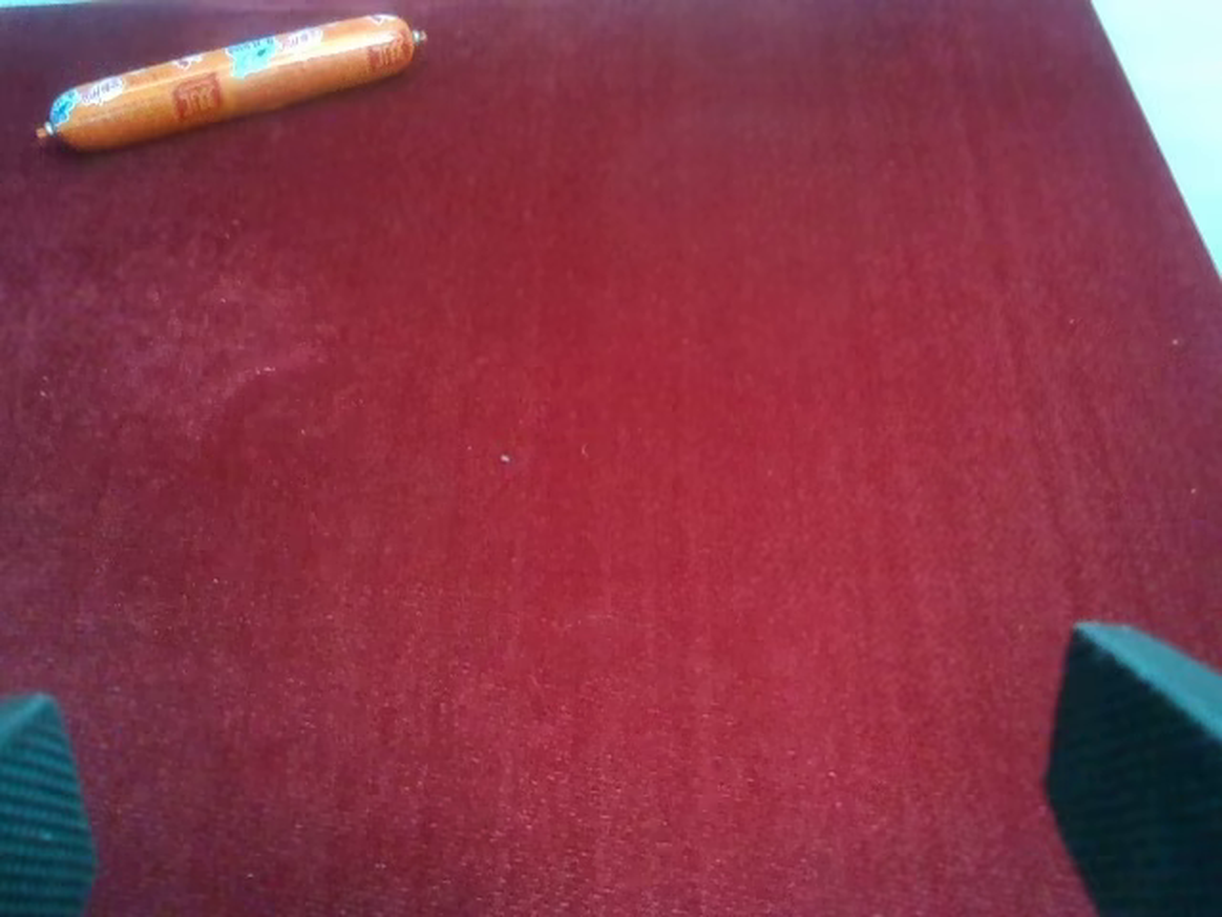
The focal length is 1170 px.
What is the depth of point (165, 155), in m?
0.540
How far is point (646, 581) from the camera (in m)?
0.418
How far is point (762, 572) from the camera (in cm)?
42.2
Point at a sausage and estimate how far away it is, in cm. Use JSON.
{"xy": [231, 83], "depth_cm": 54.5}
